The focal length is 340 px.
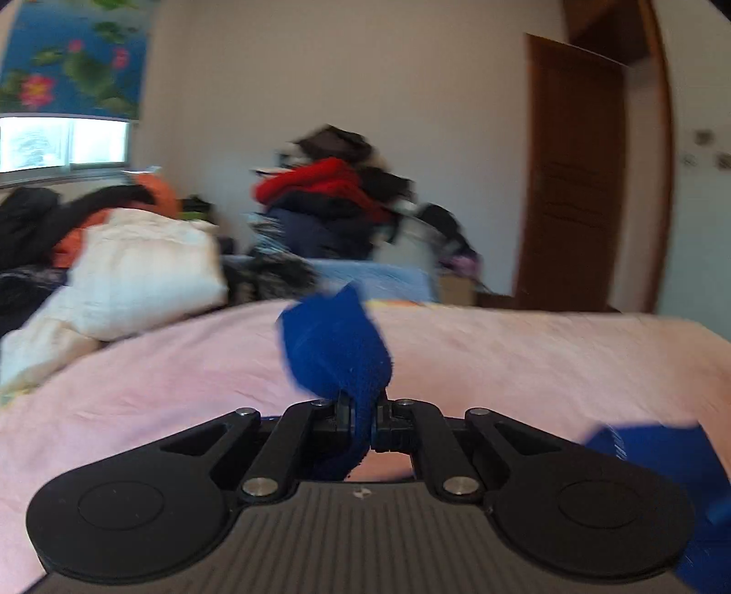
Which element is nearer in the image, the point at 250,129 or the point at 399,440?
the point at 399,440

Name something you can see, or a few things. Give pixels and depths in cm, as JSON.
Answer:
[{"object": "white padded jacket", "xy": [142, 269], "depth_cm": 49.4}, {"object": "brown door", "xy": [574, 177], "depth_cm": 190.8}]

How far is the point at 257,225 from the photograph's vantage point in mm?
1555

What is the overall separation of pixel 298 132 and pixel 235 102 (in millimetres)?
569

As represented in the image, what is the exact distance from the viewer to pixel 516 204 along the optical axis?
2060 mm

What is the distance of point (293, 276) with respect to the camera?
671mm

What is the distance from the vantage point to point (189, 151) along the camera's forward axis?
7.216ft

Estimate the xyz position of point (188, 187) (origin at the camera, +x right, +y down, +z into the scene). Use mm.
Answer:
(-1327, -887, 2272)

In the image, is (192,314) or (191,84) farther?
(191,84)

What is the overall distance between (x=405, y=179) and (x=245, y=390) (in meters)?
1.771

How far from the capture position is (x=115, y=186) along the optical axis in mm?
634

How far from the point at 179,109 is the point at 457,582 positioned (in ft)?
9.713

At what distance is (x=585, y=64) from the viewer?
162.7cm

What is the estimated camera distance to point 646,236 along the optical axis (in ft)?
5.735

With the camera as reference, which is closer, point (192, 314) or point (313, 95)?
point (192, 314)

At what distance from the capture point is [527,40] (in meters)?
1.664

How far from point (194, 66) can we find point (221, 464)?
9.812 ft

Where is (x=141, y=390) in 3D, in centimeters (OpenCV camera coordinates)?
(-25.5, 10.1, 33.0)
